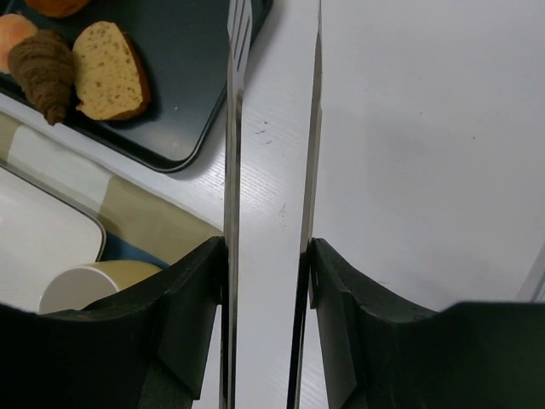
Comparing the surface at (331,379) with the surface at (46,81), the object at greater depth is the surface at (46,81).
Out of the surface at (338,391) and the surface at (188,238), the one further from the camera is the surface at (188,238).
The range from the camera to the surface at (94,298) is 295 mm.
Between the surface at (94,298) and the surface at (152,45), the distance is 278 mm.
The estimated depth of the surface at (274,83) from the camera is 354 mm.
The surface at (152,45) lies at roughly 379 mm from the camera.
